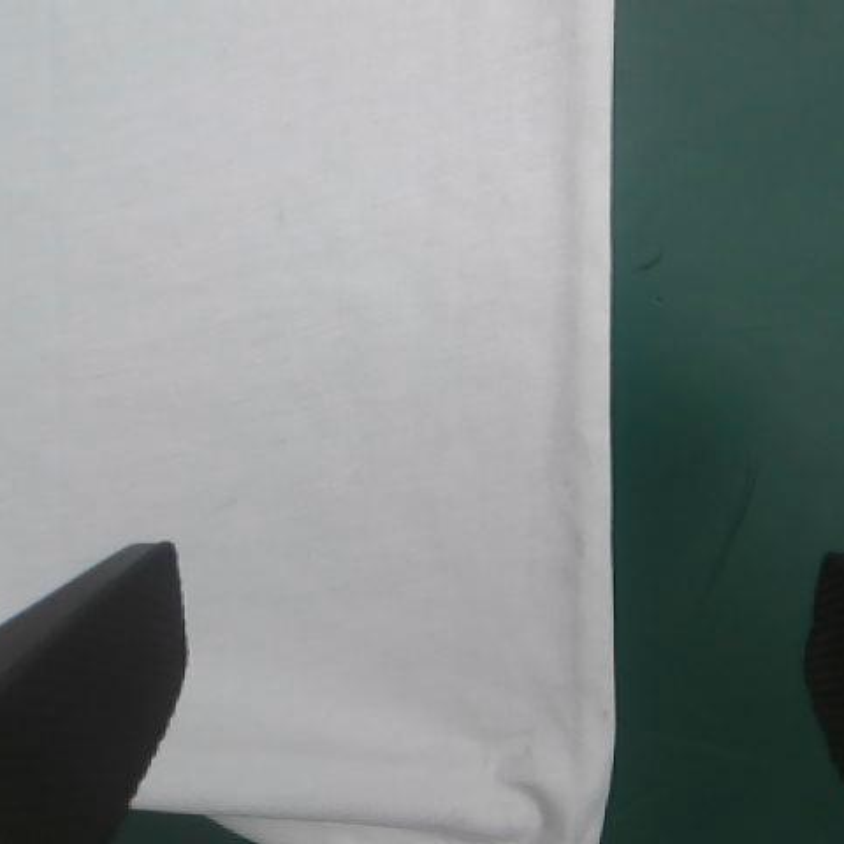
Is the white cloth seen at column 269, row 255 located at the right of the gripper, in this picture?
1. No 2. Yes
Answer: 1. No
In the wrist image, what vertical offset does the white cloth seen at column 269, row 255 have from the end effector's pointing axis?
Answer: Up by 1.9 centimetres.
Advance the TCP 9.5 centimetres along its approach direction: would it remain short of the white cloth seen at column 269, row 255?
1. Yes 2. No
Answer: 1. Yes
